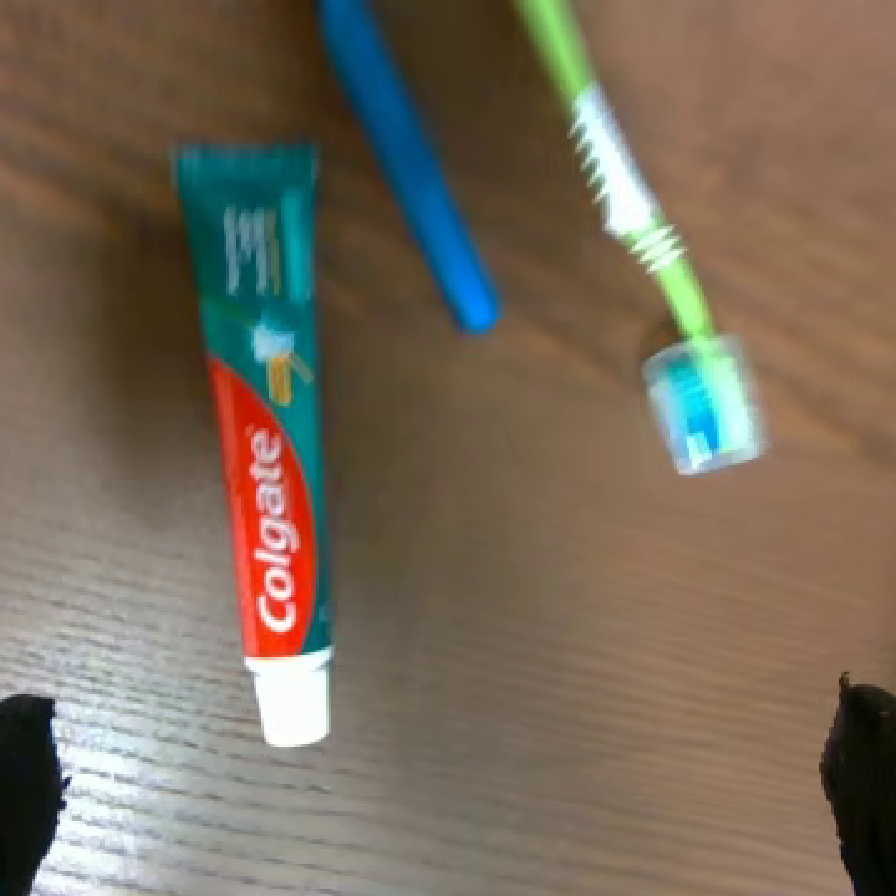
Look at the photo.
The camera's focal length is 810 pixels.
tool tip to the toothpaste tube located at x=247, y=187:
5.8 in
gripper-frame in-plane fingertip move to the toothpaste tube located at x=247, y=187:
1.7 in to the left, 1.7 in up
